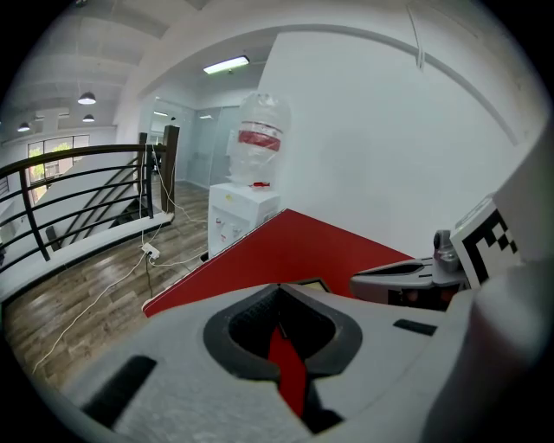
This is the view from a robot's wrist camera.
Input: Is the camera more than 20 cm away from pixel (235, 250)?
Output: yes
